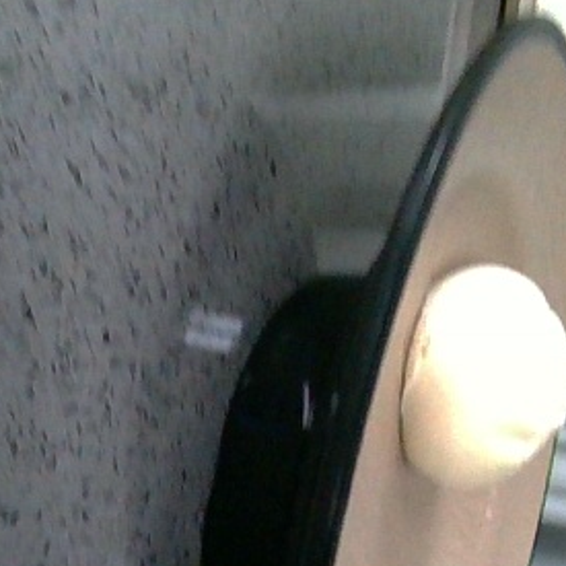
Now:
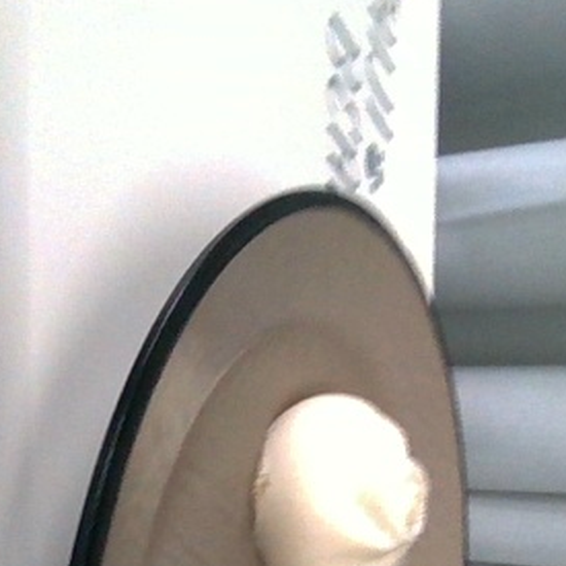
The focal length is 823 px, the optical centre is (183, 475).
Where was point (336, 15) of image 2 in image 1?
out of view
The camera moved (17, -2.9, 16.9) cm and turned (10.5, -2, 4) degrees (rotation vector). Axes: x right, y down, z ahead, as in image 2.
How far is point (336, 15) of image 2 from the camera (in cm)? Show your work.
Same point in image 1: out of view, so can't triangulate
Estimated depth ~ 32.5 cm
